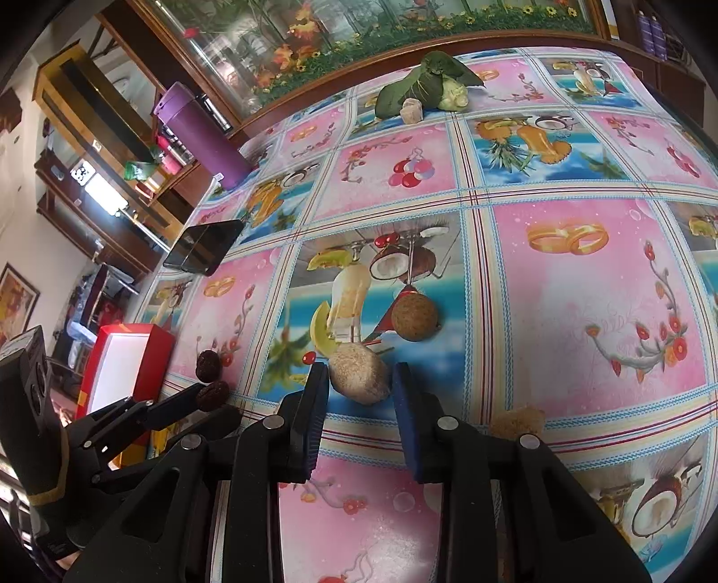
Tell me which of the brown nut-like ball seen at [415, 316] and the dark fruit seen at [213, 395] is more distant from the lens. The dark fruit, it's more distant.
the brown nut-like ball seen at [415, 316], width 0.021 metres wide.
